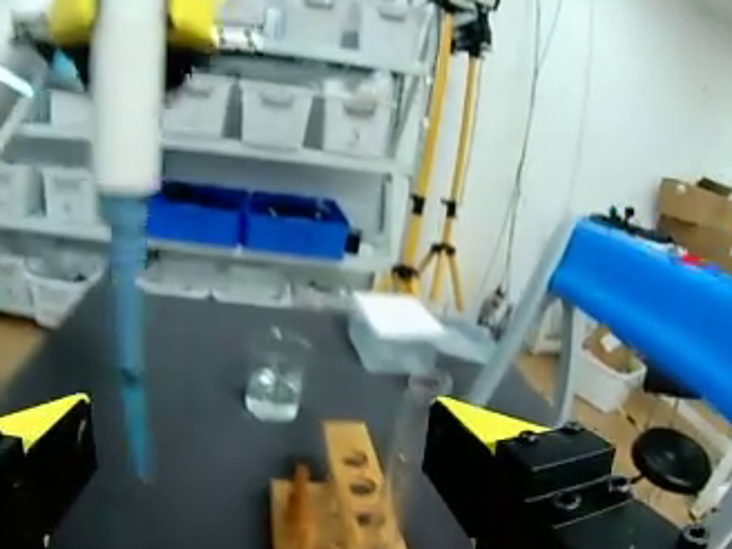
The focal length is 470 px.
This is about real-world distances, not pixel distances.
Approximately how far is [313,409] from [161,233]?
4.665ft

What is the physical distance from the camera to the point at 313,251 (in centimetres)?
187.3

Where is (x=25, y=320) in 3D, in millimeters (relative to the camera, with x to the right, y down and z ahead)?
(-1606, 255, 1823)

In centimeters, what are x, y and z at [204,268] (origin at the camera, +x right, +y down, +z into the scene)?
(-75.8, -2.3, 212.7)

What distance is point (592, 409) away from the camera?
2147mm

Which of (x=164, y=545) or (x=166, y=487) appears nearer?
(x=164, y=545)

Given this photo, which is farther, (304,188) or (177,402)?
(304,188)

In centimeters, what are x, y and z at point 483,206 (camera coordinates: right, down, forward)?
(67.9, -37.4, 262.4)

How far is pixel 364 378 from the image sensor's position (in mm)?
618

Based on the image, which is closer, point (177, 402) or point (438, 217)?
point (177, 402)

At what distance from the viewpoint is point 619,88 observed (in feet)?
8.661

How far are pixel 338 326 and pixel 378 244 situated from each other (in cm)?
157.4

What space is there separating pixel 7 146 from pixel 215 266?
1.317m

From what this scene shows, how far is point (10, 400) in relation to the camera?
1.246ft

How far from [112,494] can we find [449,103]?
2.412 meters

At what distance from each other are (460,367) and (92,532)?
54.2cm

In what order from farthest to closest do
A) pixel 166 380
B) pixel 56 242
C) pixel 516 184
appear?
pixel 516 184 > pixel 56 242 > pixel 166 380

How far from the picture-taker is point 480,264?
2.739m

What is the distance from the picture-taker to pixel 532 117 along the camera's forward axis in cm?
255.1

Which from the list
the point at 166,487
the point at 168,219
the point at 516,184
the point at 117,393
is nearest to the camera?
the point at 166,487

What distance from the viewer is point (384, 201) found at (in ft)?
7.946

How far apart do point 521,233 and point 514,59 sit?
1.013 meters

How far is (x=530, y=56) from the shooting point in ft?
7.956
